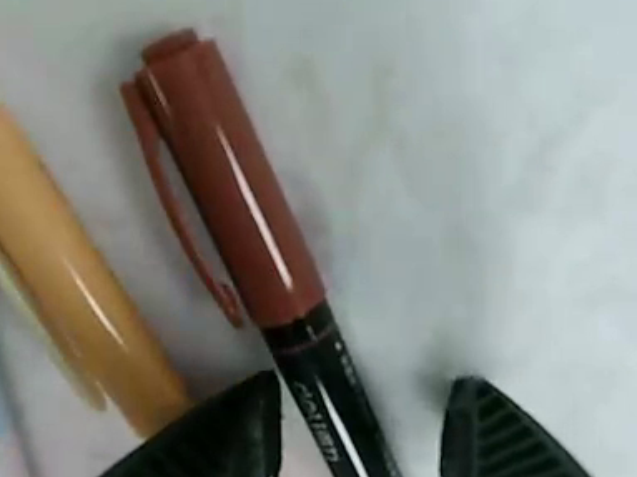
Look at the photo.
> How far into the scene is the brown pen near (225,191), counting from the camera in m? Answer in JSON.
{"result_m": 0.123}
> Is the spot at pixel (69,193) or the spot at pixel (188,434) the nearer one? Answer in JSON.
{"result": "spot at pixel (188,434)"}
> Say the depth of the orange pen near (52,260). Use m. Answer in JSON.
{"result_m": 0.128}
